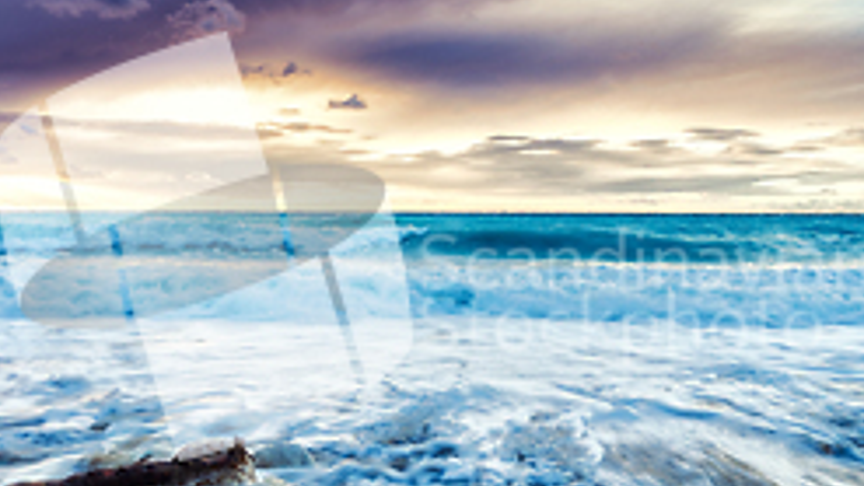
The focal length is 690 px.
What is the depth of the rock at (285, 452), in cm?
438.1
